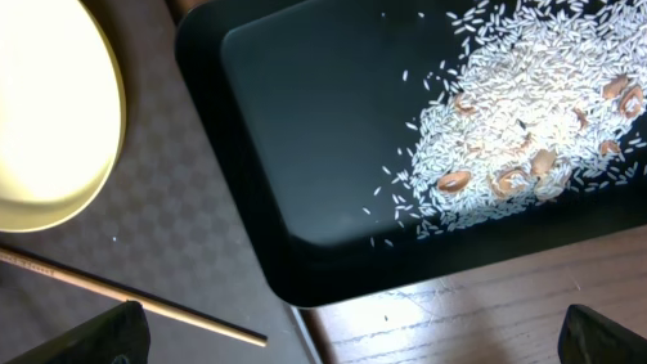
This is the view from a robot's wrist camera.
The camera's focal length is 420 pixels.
To line the hand up with the black tray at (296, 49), how far left or right, and how far up or down in cm? left 3.4, then up 4.2
From the fingertips, how far forward (along the gripper axis) is the black tray in cm? Leave out the unit. 19.7
